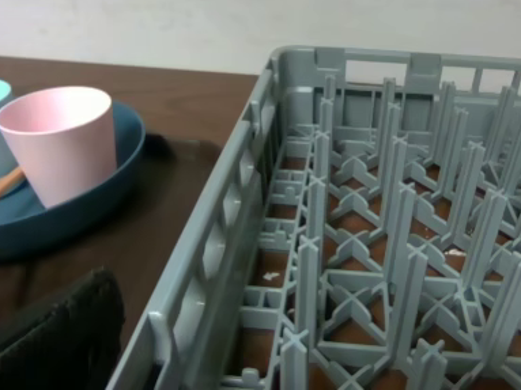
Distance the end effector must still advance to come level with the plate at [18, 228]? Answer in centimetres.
16
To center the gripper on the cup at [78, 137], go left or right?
left
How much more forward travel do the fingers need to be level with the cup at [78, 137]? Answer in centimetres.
21
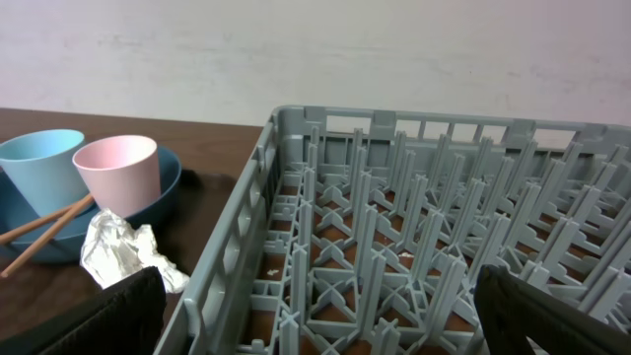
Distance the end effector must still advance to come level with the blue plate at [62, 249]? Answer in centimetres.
15
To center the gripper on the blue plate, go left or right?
left
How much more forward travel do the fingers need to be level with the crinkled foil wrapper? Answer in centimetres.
15
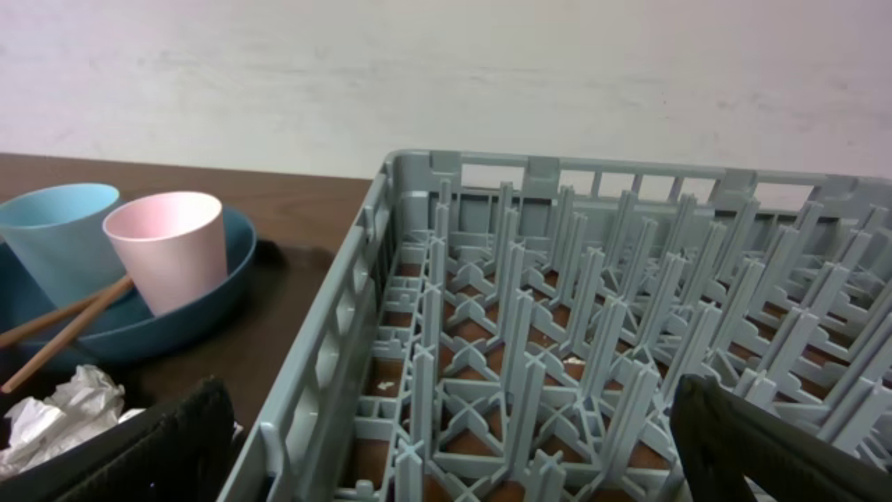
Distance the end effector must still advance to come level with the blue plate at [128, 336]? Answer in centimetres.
16
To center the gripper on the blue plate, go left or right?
left
